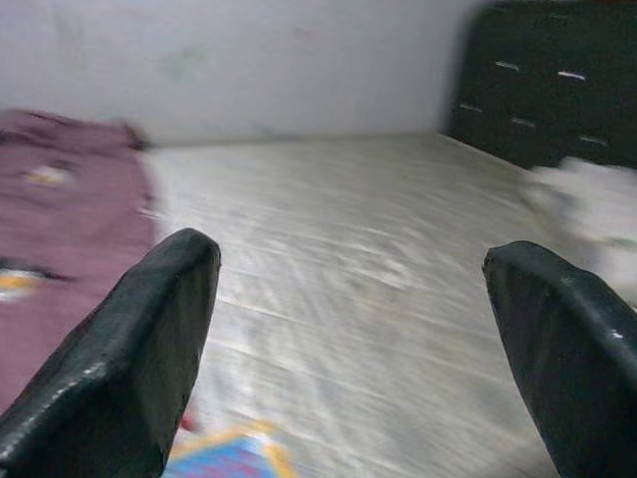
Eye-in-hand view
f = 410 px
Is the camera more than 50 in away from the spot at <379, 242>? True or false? False
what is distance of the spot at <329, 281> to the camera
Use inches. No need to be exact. 31 in
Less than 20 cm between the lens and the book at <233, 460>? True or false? False
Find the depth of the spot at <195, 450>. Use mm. 467 mm
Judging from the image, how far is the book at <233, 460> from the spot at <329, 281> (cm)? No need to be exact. 37 cm
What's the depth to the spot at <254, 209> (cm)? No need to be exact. 100 cm
